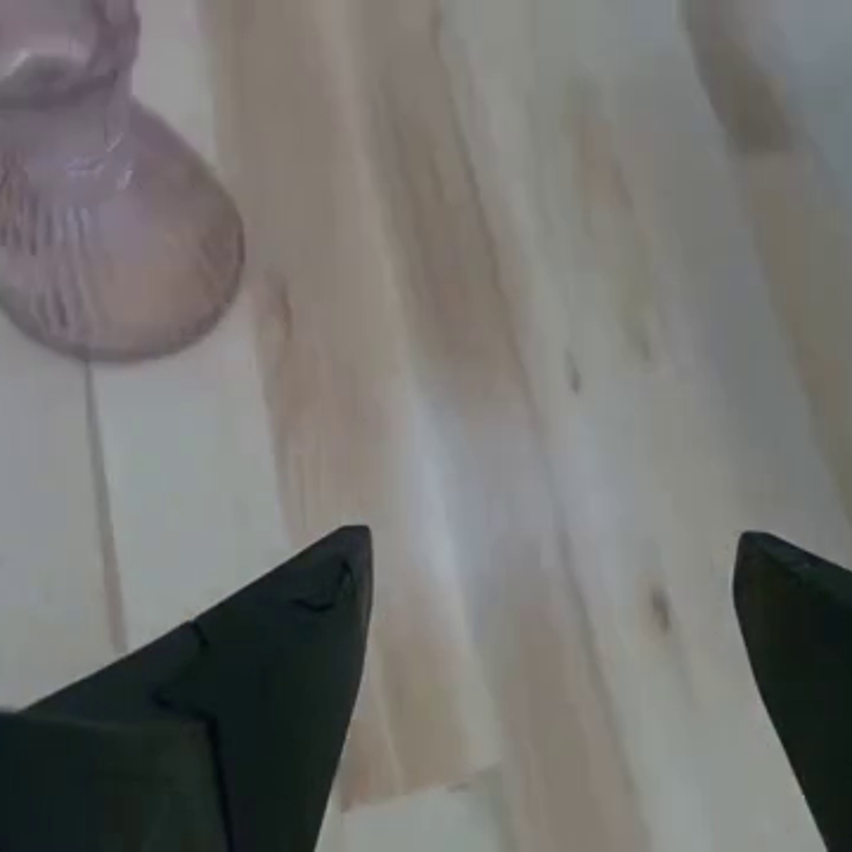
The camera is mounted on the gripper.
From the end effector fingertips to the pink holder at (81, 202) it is 13.8 centimeters.
